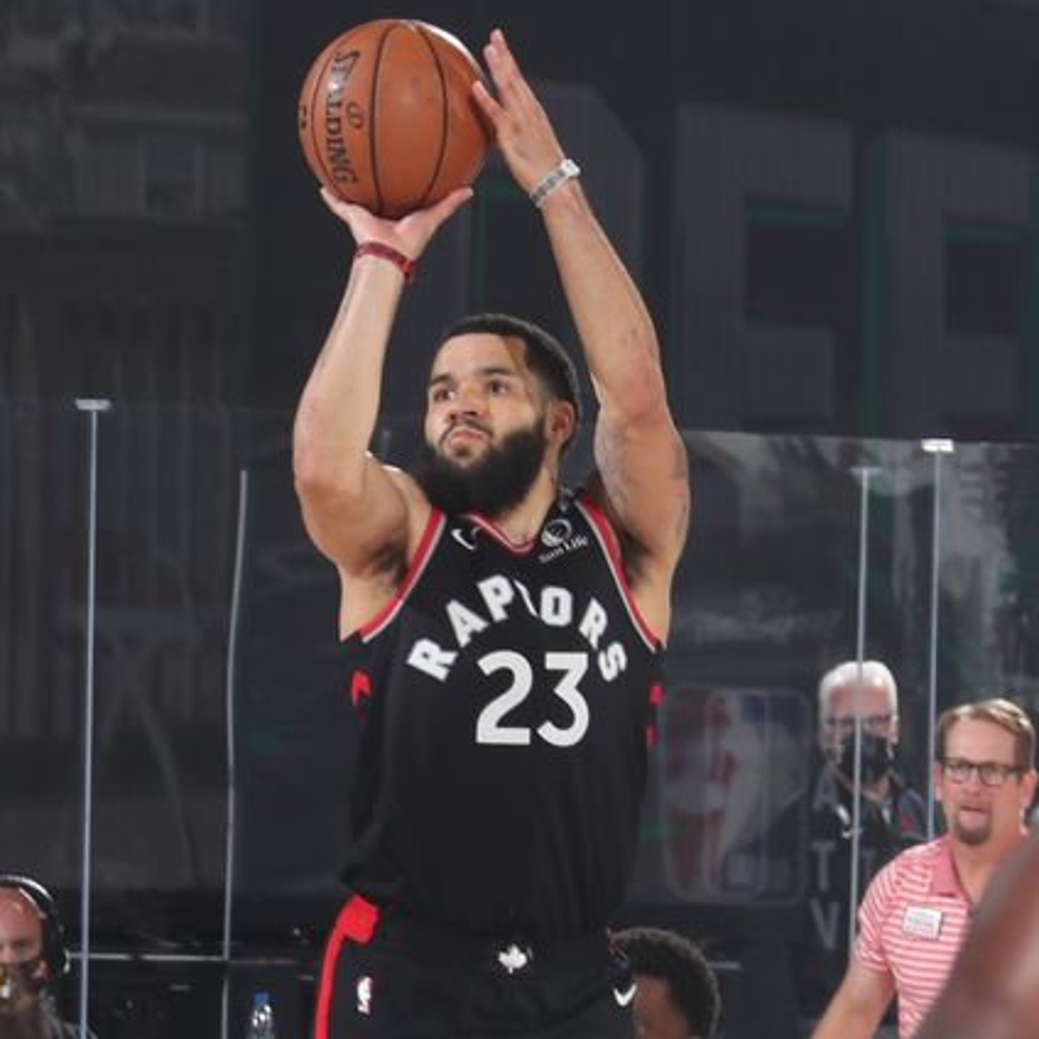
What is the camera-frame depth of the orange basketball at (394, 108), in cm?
857.8
